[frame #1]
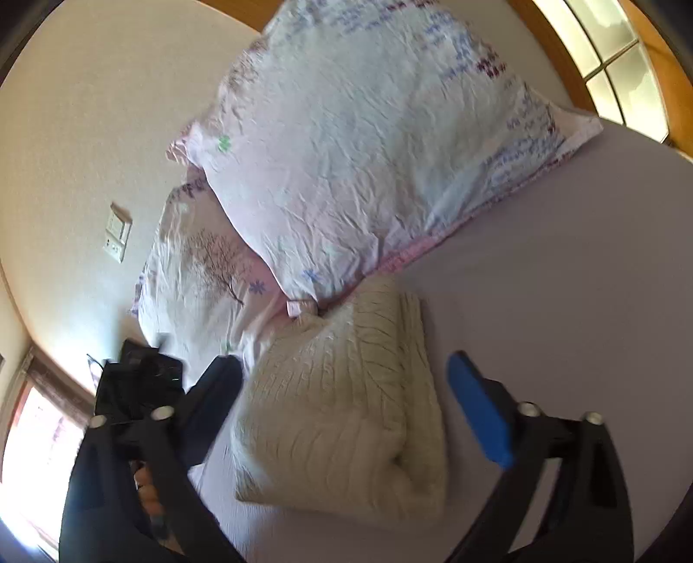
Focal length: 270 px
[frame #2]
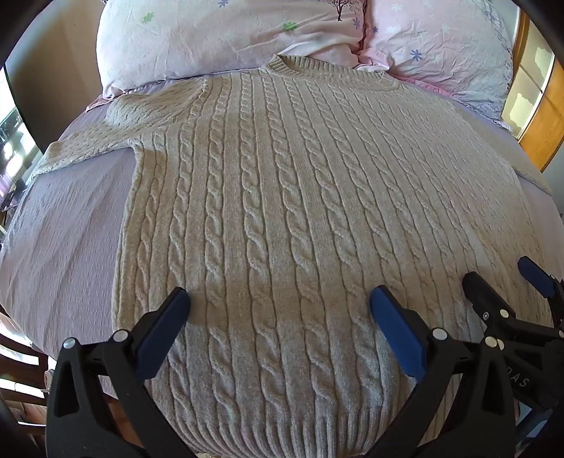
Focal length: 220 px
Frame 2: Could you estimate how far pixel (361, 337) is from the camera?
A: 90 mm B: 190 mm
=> A
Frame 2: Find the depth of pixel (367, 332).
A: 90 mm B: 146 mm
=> A
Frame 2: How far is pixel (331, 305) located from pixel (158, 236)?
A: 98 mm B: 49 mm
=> A
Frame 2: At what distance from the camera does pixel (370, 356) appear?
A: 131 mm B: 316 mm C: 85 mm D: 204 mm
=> C
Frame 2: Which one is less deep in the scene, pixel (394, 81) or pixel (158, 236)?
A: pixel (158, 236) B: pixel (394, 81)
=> A
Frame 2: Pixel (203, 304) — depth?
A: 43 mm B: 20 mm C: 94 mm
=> C
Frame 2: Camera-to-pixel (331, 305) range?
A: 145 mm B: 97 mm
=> B
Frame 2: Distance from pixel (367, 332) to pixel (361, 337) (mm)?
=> 4 mm
